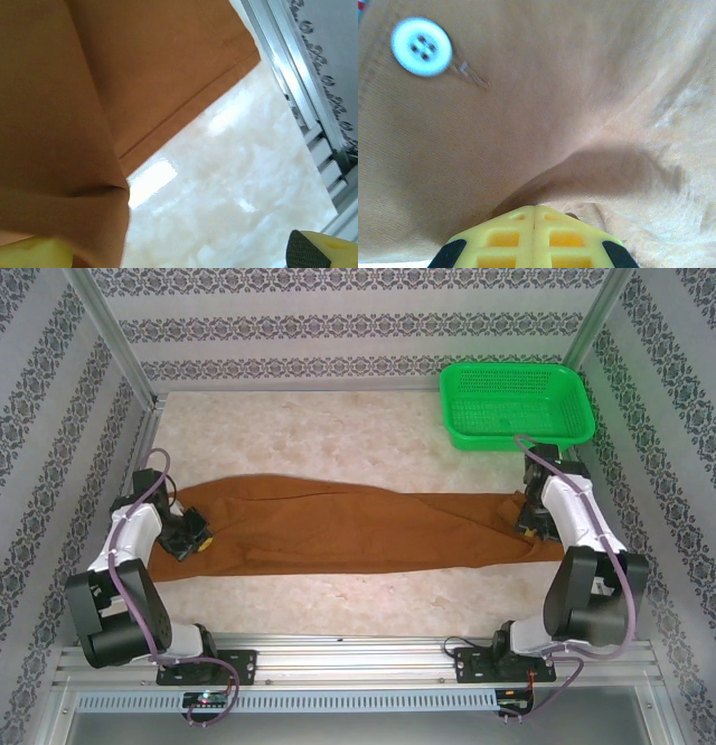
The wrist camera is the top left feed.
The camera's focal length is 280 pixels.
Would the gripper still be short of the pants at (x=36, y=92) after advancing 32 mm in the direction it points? Yes.
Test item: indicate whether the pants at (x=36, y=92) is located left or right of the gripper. left
